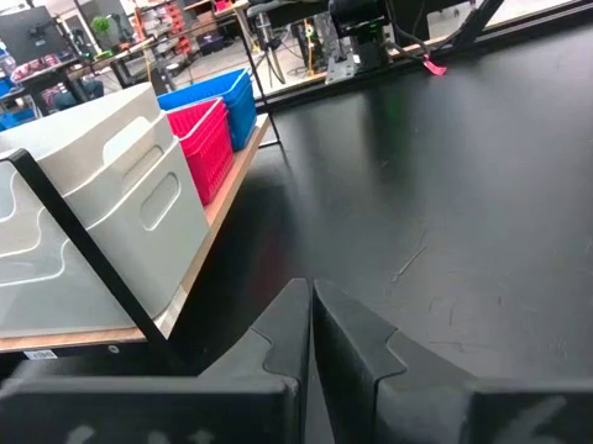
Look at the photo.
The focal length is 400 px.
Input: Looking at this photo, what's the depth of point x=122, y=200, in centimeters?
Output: 24.4 cm
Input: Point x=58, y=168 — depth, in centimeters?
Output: 20.2 cm
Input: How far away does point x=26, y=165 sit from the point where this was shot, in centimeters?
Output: 18.8 cm
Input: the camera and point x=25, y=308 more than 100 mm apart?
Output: yes
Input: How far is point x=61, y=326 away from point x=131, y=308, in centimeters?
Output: 8.0 cm
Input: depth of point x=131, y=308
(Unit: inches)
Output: 9.8 in
